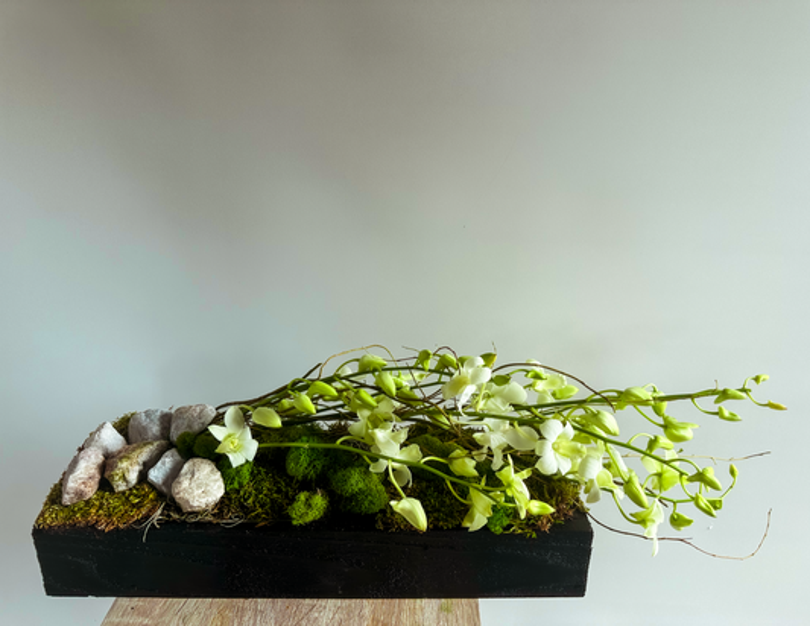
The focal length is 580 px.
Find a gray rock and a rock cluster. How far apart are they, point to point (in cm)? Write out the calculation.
Gray rock: pixel (132, 464), depth ≈ 59.0 cm
Rock cluster: pixel (146, 459), depth ≈ 60.4 cm
Difference across the image ≈ 0.8 cm
Depth difference = 60.4 − 59.0 = 1.4 cm
Straight-line distance = √(difference across the image² + depth difference²) = √(0.8² + 1.4²) = 1.6 cm
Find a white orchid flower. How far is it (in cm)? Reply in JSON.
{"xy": [234, 438], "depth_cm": 56.8}
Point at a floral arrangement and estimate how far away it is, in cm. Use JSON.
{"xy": [406, 450], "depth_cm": 55.3}
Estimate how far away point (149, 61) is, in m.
0.776
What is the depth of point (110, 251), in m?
0.842
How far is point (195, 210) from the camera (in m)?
0.832
